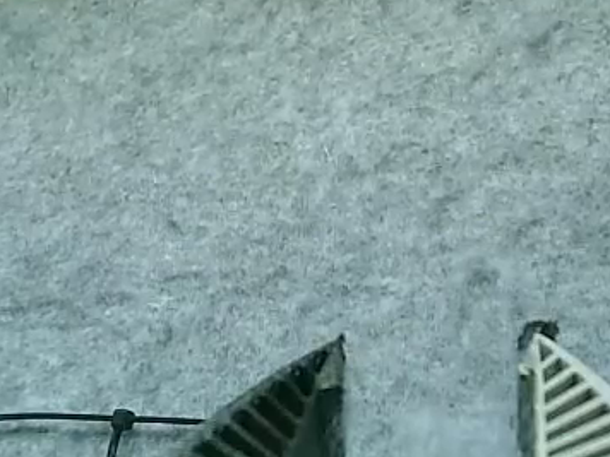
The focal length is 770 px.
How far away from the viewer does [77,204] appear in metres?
0.250

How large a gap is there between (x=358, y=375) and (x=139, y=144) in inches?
4.31

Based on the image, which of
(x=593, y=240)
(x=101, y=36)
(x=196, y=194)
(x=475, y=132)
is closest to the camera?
(x=593, y=240)

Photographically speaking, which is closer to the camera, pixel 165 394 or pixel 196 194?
pixel 165 394

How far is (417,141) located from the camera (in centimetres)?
22.1

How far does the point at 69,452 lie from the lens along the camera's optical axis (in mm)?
210

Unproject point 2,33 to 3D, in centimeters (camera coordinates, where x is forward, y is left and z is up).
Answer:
(30.0, 11.1, 7.2)

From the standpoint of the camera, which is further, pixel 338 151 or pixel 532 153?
pixel 338 151

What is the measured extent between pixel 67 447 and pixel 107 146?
0.317ft

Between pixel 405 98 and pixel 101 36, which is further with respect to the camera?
pixel 101 36

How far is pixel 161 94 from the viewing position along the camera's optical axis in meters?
0.261

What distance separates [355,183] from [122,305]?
0.248ft

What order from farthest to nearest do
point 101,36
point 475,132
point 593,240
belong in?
point 101,36
point 475,132
point 593,240

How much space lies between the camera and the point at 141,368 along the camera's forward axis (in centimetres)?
21.5

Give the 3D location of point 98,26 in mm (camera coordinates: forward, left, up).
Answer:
(286, 73, 72)

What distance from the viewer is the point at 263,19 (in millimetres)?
262

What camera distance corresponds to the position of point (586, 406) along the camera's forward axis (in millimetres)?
107

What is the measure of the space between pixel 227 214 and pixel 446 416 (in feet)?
0.292

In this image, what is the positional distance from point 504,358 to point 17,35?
0.216m

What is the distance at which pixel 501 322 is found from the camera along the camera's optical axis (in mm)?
188

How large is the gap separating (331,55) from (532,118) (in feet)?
0.224

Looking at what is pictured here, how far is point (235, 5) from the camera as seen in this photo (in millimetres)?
269

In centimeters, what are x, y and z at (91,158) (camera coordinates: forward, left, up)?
(25.7, 6.8, 2.3)
